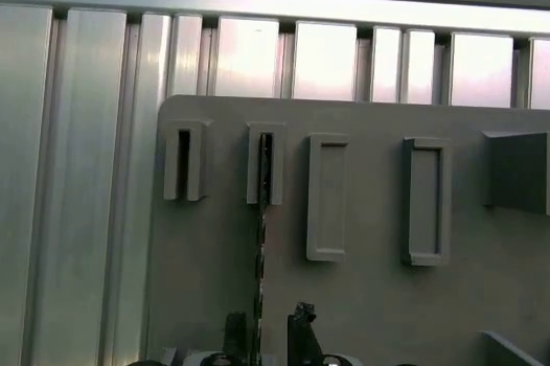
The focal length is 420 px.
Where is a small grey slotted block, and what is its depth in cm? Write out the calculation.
Pixel: (527, 164)
Edge pixels: (528, 133), (528, 211)
Apparent size = 211 - 133 = 78 px
True size ≈ 3.3 cm
Depth = focal length × true size / apparent size = 420 × 3.3 / 78 = 17.8 cm
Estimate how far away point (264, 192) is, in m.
0.180
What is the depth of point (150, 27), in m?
0.210
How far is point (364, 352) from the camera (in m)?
0.200
